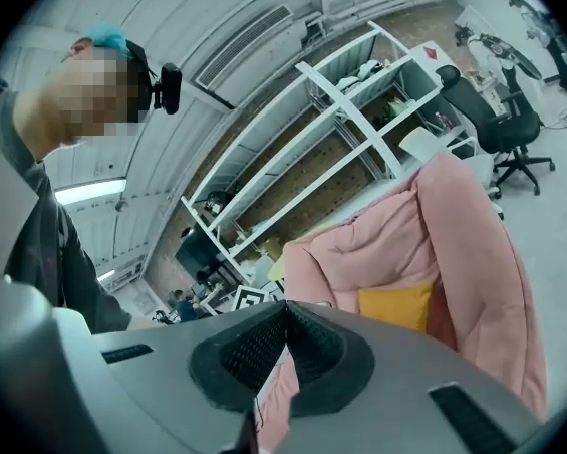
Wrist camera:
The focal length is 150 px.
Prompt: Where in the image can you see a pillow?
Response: (x=397, y=306)

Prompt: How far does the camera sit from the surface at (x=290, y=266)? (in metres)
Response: approximately 0.55 m

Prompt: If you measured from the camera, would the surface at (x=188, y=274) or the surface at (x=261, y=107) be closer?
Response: the surface at (x=261, y=107)

